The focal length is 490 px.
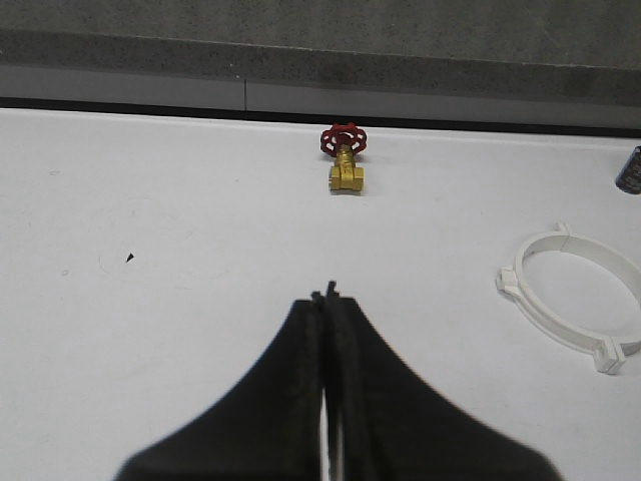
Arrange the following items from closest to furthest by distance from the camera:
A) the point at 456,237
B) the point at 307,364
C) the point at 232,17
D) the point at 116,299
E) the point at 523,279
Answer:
the point at 307,364, the point at 116,299, the point at 523,279, the point at 456,237, the point at 232,17

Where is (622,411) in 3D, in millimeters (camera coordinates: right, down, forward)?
(220, 141, 361)

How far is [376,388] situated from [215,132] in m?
0.538

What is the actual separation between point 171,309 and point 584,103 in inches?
20.92

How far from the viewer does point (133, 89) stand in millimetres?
579

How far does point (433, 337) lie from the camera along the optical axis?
1.300 feet

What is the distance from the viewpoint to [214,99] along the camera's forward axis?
59.3 cm

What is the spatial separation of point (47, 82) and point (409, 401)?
24.50 inches

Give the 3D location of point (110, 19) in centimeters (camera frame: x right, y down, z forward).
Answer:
(-22.2, -21.0, 52.3)

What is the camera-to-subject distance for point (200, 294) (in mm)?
410

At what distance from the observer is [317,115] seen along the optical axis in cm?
61.2

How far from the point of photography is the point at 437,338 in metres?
0.396

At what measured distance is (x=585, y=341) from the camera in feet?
1.278

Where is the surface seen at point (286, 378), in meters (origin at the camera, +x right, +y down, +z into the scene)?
(-0.006, 0.027, 0.083)

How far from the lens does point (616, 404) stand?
0.365 meters

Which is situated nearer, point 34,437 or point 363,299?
point 34,437

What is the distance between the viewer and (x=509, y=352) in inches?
15.39

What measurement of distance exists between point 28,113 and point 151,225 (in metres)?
0.253

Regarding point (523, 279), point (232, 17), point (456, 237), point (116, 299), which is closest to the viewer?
point (116, 299)

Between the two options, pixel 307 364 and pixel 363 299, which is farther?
pixel 363 299

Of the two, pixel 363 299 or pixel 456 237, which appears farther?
pixel 456 237

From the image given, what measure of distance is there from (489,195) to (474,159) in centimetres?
6.5

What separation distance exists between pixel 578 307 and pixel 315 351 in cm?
40.7
